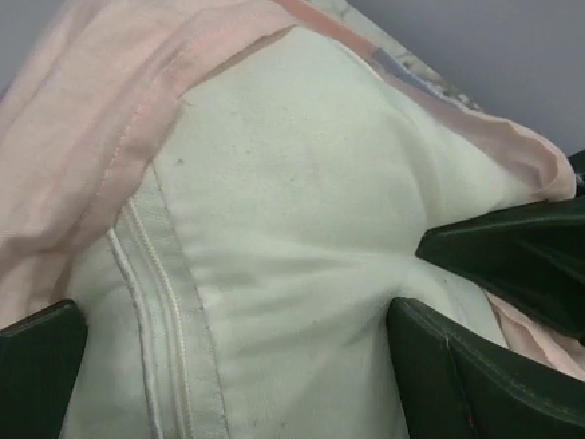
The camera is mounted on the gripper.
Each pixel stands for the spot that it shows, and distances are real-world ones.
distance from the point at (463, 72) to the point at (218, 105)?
Roughly 31.7 inches in a straight line.
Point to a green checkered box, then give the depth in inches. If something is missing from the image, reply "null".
null
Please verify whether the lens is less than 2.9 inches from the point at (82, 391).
no
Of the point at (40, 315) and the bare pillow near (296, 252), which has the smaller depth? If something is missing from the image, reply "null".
Should be the point at (40, 315).
